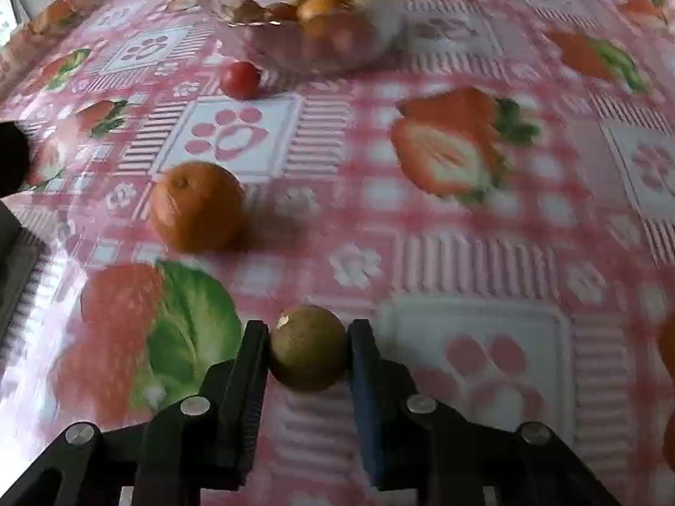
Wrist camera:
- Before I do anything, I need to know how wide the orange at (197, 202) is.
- about 0.038 meters
